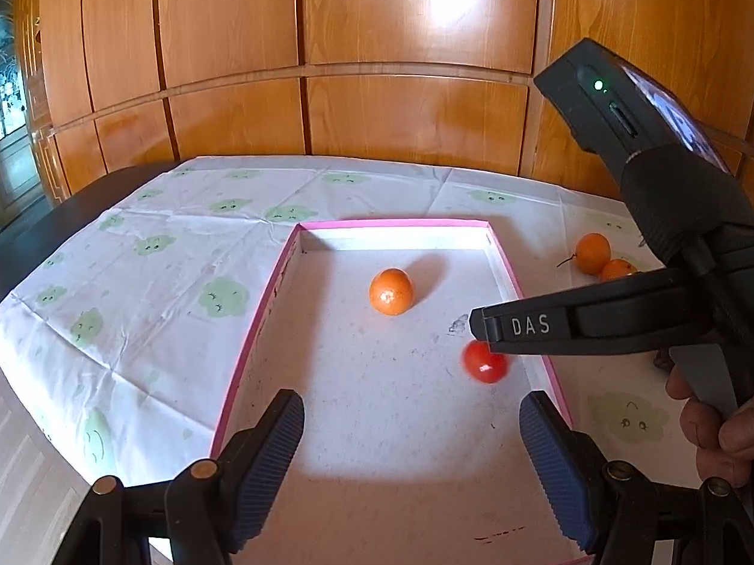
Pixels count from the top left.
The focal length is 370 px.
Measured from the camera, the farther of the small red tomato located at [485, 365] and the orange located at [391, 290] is the orange.
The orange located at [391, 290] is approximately 3.3 centimetres in width.
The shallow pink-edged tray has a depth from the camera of 17.9 centimetres.
